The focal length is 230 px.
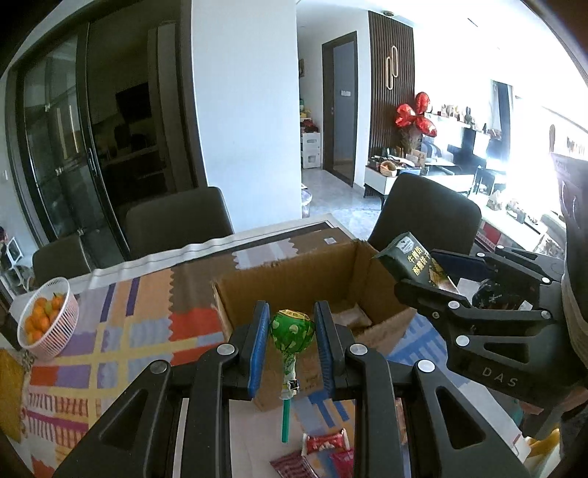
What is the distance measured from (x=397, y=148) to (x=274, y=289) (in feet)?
8.622

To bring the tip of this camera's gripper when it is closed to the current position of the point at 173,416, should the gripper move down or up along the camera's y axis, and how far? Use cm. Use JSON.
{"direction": "down", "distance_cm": 2.1}

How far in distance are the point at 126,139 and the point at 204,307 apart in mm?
3491

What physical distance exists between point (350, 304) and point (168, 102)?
4.742 feet

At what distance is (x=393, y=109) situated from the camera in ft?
6.598

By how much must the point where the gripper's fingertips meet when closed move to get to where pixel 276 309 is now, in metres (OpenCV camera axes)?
(-0.023, 0.062, 0.229)

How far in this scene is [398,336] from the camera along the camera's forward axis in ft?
0.917

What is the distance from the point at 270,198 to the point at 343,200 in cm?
133.4

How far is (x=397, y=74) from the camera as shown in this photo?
1.695 metres

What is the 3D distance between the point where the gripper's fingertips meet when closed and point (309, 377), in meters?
0.143

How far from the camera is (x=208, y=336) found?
0.375m

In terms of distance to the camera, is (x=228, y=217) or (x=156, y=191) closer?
(x=228, y=217)

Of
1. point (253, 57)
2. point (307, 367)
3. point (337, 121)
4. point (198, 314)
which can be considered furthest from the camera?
point (337, 121)

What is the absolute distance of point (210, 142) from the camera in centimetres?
111.3

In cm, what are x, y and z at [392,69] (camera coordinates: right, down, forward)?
(107.9, -192.6, 164.9)

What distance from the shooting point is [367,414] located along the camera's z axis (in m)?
0.046

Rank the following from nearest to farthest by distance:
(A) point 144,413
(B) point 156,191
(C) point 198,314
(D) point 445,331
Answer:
(A) point 144,413
(D) point 445,331
(C) point 198,314
(B) point 156,191

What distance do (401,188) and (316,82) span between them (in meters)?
3.202

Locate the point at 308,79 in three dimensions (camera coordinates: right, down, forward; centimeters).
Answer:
(29.7, -284.3, 298.4)

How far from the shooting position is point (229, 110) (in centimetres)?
104.5

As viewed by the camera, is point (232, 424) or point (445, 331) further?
point (232, 424)

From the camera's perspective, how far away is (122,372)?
0.952 ft

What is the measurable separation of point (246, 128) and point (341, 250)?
110.8cm

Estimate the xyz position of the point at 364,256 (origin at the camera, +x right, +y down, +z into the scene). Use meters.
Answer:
(0.116, 0.010, 0.345)

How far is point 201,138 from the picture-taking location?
3.547 feet

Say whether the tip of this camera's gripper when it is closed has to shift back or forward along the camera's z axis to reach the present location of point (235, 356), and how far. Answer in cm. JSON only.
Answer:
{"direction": "back", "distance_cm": 5.5}

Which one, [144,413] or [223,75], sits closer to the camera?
[144,413]
